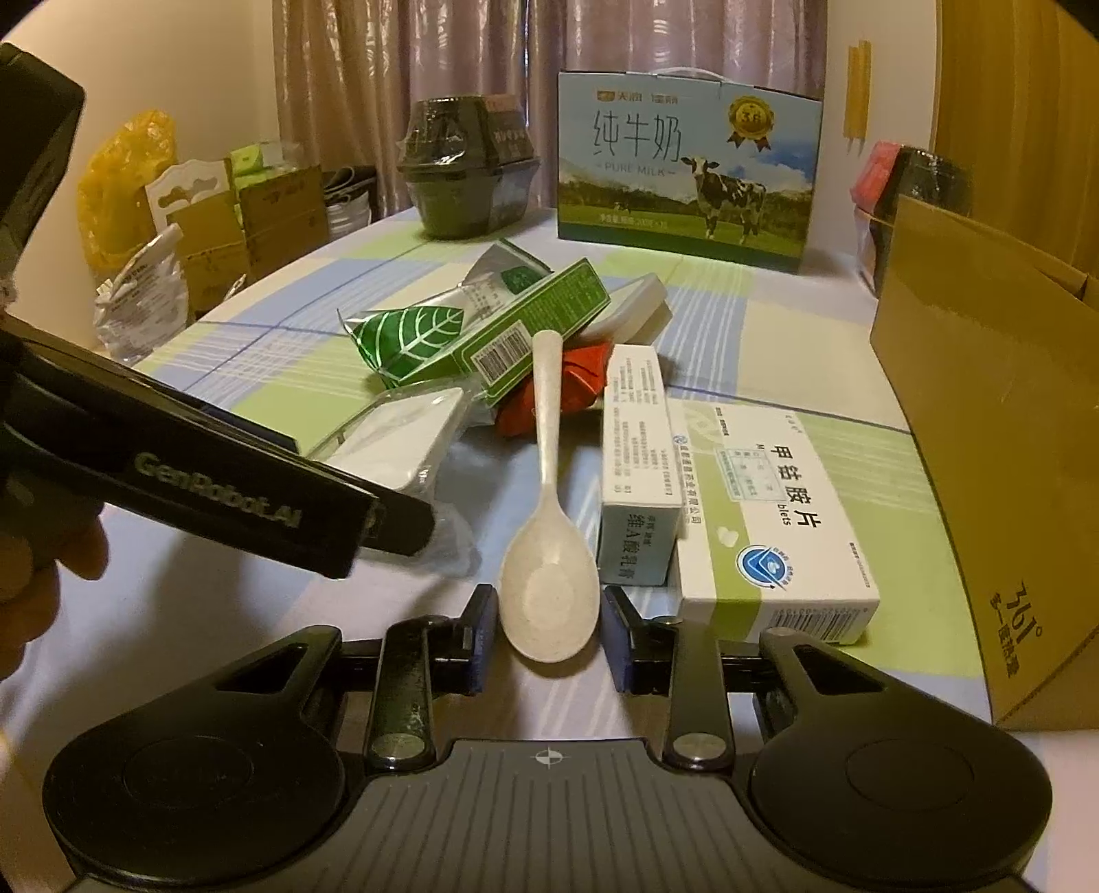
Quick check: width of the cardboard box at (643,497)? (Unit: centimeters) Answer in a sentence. Width-wise, the cardboard box at (643,497) comes in at 2.5 cm.
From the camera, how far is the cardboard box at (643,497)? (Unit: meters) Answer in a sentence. From where the picture was taken, the cardboard box at (643,497) is about 0.157 m away.
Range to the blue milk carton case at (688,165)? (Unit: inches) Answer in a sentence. Looking through the camera, the blue milk carton case at (688,165) is about 17.1 in away.
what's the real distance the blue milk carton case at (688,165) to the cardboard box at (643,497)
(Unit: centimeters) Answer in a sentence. Taking depth into account, the blue milk carton case at (688,165) and the cardboard box at (643,497) are 43.4 cm apart.
